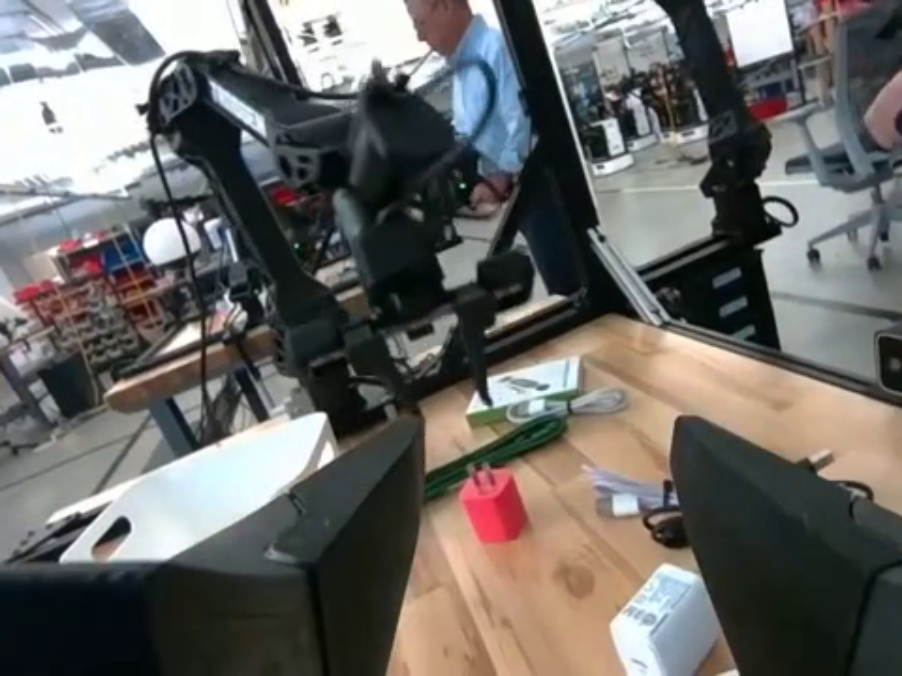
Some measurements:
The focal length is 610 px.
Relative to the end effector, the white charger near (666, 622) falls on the right.
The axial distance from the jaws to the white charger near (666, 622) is 0.12 meters.
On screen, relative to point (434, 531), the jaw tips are higher.
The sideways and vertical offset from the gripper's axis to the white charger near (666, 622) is 0.06 meters to the right and 0.15 meters down.
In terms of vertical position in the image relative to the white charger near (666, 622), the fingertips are further up.
